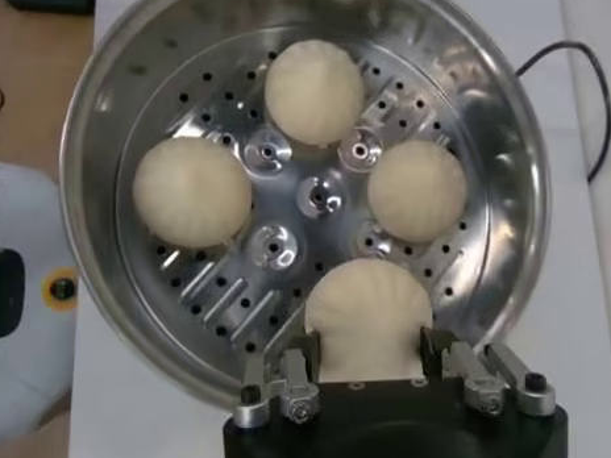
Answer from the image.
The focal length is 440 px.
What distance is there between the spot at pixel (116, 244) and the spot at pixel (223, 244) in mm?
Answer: 67
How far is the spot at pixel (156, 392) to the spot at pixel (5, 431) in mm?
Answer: 658
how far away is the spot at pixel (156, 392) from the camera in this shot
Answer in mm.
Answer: 431
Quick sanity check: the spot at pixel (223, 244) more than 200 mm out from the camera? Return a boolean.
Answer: True
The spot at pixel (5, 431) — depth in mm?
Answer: 875
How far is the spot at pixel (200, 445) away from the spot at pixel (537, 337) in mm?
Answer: 393
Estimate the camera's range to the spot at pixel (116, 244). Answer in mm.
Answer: 292
